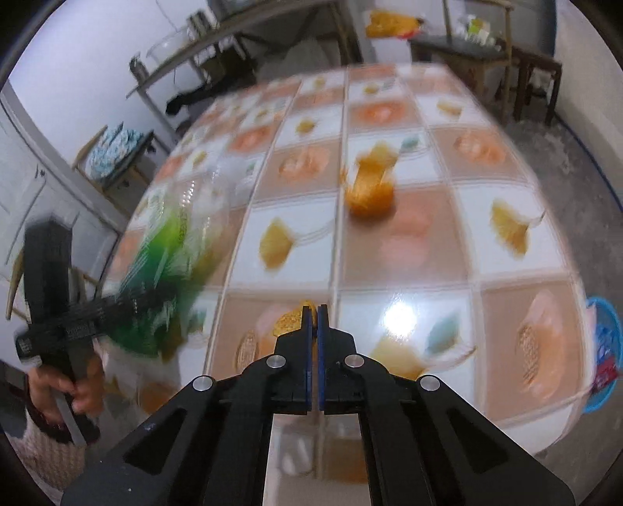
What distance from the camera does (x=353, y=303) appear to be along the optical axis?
160 mm

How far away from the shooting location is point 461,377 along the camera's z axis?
0.114 metres

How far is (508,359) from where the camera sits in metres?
0.106

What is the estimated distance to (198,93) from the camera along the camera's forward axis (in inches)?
37.05

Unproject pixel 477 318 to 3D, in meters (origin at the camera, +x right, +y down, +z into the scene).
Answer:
(0.103, 0.040, 0.127)

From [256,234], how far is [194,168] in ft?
0.775

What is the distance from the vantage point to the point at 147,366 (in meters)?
0.185

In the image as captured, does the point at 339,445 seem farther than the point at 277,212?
No

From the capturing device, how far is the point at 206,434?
0.159 ft

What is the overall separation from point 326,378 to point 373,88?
410 millimetres

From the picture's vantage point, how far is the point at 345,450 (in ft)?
0.373

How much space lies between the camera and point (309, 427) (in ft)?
0.417

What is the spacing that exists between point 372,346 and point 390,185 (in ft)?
0.392

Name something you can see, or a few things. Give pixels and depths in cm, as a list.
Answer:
- small peel scrap (288, 321): 16.8 cm

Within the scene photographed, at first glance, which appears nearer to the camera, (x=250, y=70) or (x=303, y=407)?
(x=303, y=407)

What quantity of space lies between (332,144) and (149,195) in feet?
1.149

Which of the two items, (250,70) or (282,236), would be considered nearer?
(282,236)

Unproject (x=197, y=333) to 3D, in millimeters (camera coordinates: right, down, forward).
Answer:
(-108, 69, 188)
